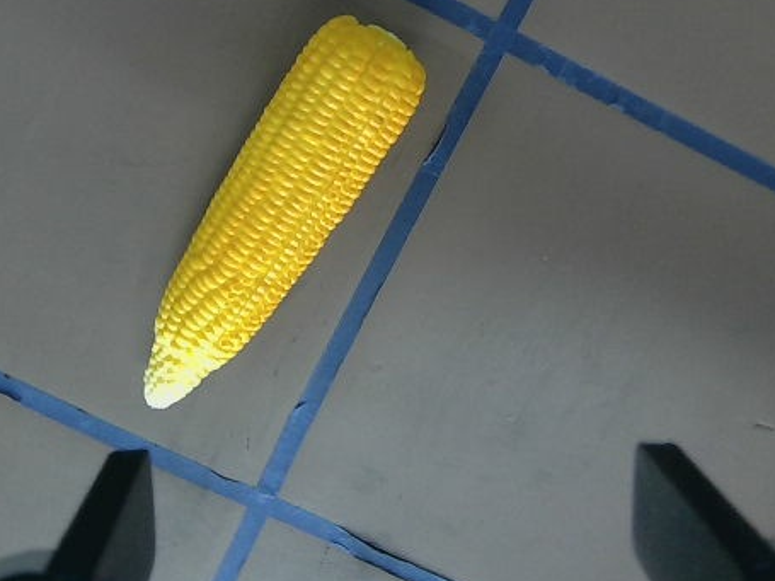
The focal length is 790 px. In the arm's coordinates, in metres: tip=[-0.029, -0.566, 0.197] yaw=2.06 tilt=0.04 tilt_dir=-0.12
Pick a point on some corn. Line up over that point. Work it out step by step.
Corn: pixel (348, 94)
Spot straight below the gripper: (363, 249)
Gap right in the picture ≈ -0.006 m
Gap up in the picture ≈ 0.071 m
Picture right, in the arm's axes = (cos(yaw), sin(yaw)) = (cos(2.06), sin(2.06)) = (-0.470, 0.883)
Picture up, in the arm's axes = (-sin(yaw), cos(yaw)) = (-0.883, -0.470)
Move = gap right × picture right + gap up × picture up = -0.006 × (-0.470, 0.883) + 0.071 × (-0.883, -0.470) = (-0.060, -0.039) m
New position = tip + move = (-0.029, -0.566) + (-0.060, -0.039) = (-0.089, -0.605) m
Distance to move = √((-0.060)² + (-0.039)²) = 0.072 m
Already lined up (within 0.02 m)? 0.072 ≥ 0.02, so no
